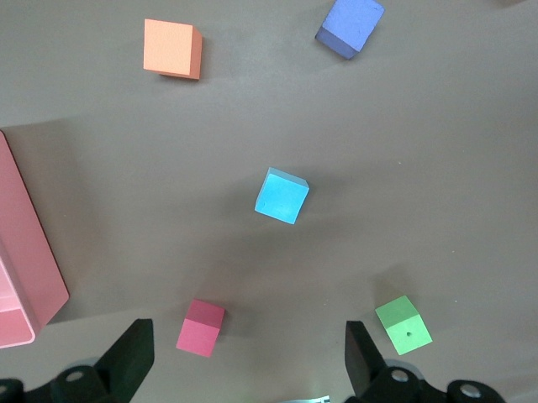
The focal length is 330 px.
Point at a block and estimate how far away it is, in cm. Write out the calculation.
Position in the image: (172, 44)
Edge pixels: (144, 45), (201, 52)
Size in pixels = √((201 - 144)² + (52 - 45)²) = 57 px
Actual size ≈ 7.4 cm
Depth = focal length × actual size / size in pixels = 330 × 7.4 / 57 = 42.8 cm
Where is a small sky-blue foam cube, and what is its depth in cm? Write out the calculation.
Position in the image: (282, 193)
Edge pixels: (262, 188), (301, 204)
Size in pixels = √((301 - 262)² + (204 - 188)²) = 42 px
Actual size ≈ 6.1 cm
Depth = focal length × actual size / size in pixels = 330 × 6.1 / 42 = 47.9 cm
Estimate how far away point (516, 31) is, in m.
0.465
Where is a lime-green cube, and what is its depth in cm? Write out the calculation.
Position in the image: (400, 318)
Edge pixels: (387, 333), (420, 316)
Size in pixels = √((420 - 387)² + (333 - 316)²) = 37 px
Actual size ≈ 5.9 cm
Depth = focal length × actual size / size in pixels = 330 × 5.9 / 37 = 52.6 cm
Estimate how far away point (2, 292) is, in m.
0.566
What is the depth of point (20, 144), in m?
0.501
